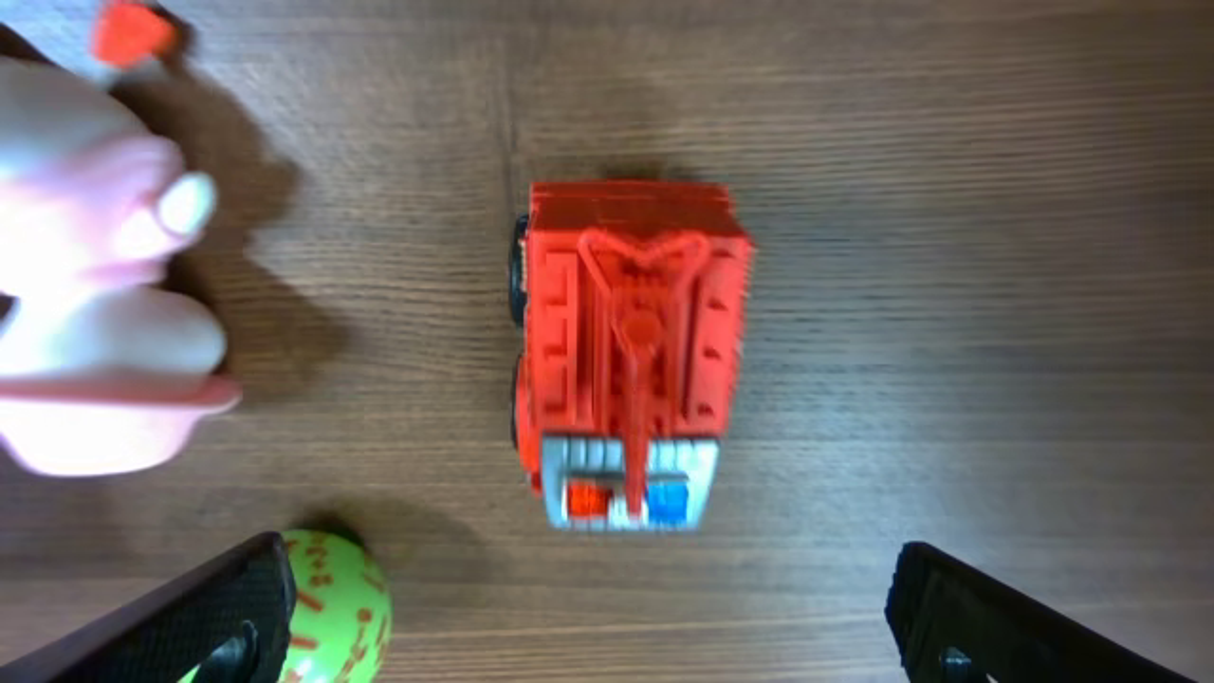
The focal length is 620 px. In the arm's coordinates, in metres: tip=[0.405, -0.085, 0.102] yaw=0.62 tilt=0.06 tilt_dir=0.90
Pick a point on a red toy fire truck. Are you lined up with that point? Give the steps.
Red toy fire truck: at (630, 249)
Going straight down, the gripper lands at: (589, 418)
Error right in the image ≈ 0.007 m
Error up in the image ≈ 0.039 m
Image right, in the arm's axes = (cos(yaw), sin(yaw)) = (cos(0.62), sin(0.62)) = (0.814, 0.581)
Image up, in the arm's axes = (-sin(yaw), cos(yaw)) = (-0.581, 0.814)
Move = error right × image right + error up × image up = 0.007 × (0.814, 0.581) + 0.039 × (-0.581, 0.814) = (-0.017, 0.036) m
Goal = tip + move = (0.405, -0.085) + (-0.017, 0.036) = (0.388, -0.049) m
Length of the move = √((-0.017)² + 0.036²) = 0.040 m
Lined up (within 0.02 m)? 0.040 ≥ 0.02, so no
